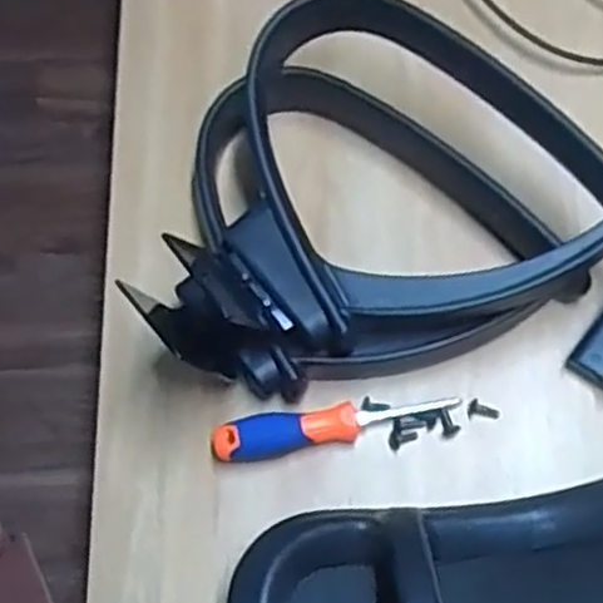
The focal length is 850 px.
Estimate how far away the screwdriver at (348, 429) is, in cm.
63.0
